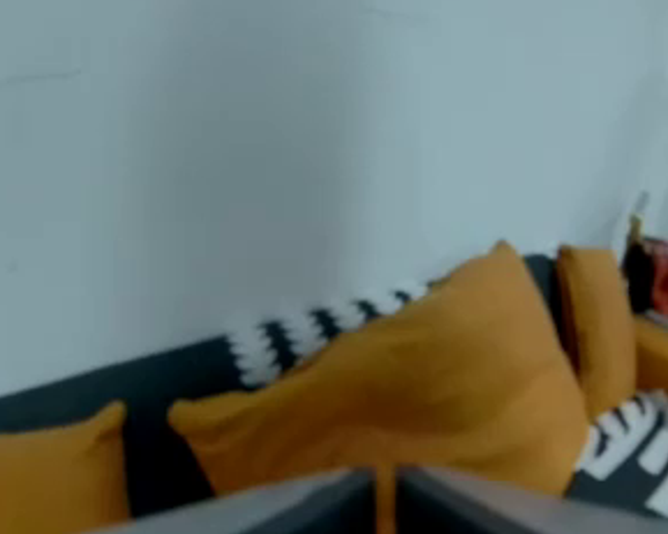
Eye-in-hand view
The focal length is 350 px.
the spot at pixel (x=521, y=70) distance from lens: 475 mm
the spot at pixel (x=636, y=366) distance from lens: 527 mm
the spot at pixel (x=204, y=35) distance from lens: 294 mm
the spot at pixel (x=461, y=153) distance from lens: 476 mm
